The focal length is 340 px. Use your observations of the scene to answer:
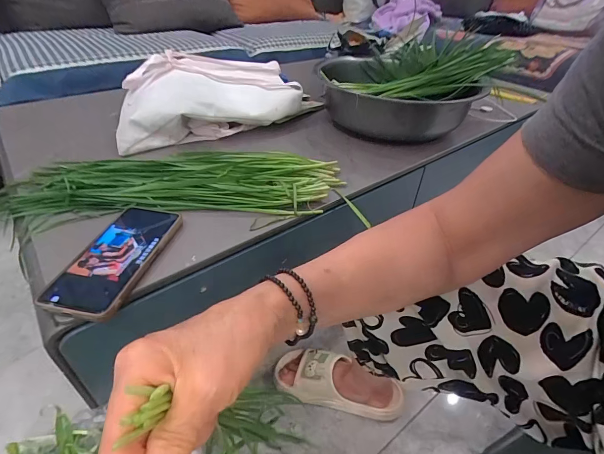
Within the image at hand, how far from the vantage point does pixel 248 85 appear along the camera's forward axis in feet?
2.37

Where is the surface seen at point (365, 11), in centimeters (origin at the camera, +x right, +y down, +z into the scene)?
(37.2, -126.0, 198.1)

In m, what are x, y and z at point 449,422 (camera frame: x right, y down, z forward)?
(0.282, 0.373, 0.649)

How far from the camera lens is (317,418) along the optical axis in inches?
25.83

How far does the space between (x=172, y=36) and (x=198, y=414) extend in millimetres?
1512

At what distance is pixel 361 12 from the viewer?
1972 mm

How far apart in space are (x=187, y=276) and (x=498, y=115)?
33.63 inches

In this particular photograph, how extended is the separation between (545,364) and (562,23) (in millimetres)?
2087

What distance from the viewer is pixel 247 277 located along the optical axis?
1.498 feet

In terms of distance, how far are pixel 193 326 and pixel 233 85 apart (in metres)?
0.66

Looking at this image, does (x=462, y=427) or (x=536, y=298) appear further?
(x=462, y=427)

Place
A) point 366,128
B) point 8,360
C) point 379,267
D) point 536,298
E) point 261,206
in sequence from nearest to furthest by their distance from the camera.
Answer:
1. point 379,267
2. point 536,298
3. point 261,206
4. point 366,128
5. point 8,360

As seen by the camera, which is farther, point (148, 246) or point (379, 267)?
point (148, 246)

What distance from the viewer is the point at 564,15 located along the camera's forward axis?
1.72 metres

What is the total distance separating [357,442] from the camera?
62.6cm

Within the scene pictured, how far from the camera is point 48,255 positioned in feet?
1.29

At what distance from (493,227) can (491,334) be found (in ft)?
0.48

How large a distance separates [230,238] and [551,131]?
0.35 m

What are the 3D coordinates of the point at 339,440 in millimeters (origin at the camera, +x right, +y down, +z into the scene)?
(70, 395, 626)

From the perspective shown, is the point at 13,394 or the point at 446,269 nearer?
the point at 446,269

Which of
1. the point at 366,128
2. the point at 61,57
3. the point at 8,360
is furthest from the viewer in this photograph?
the point at 61,57

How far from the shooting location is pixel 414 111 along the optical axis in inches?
23.32

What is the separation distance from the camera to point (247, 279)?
458mm
